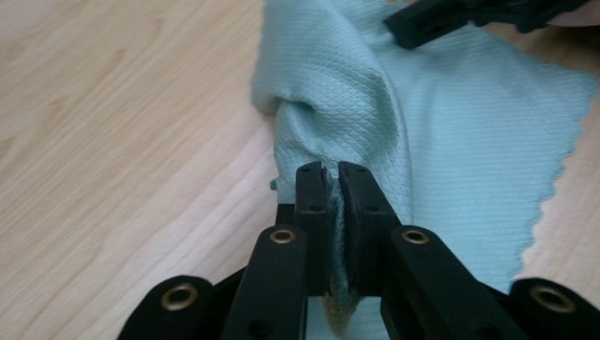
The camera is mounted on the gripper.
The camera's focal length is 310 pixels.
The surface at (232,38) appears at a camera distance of 19.9cm.
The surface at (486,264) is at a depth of 14.4cm.
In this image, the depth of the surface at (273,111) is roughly 17.5cm.
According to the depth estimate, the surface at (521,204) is 15.3cm from the camera.
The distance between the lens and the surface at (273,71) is 16.7cm.
